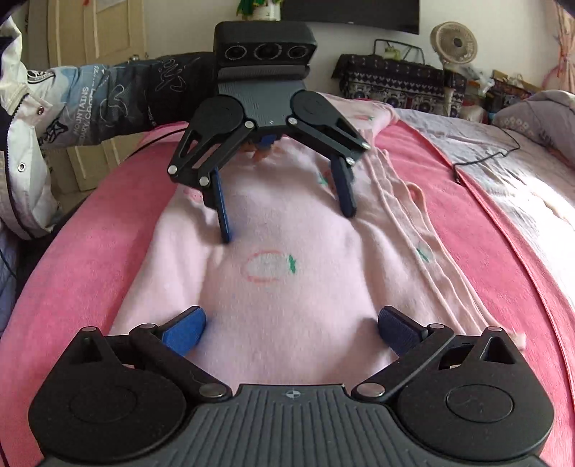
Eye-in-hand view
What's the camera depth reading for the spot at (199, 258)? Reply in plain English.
Roughly 182 millimeters.

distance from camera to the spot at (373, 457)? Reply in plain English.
Approximately 35 millimeters.

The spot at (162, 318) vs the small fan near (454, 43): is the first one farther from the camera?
no

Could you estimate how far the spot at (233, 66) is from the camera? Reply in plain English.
It's 185 millimeters away.

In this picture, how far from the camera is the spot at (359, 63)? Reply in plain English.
About 1168 millimeters from the camera.

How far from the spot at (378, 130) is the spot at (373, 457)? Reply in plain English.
Around 413 millimeters, point to point.

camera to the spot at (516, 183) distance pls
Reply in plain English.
It's about 326 millimeters away.

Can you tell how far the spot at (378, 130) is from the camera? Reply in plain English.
Approximately 367 millimeters.

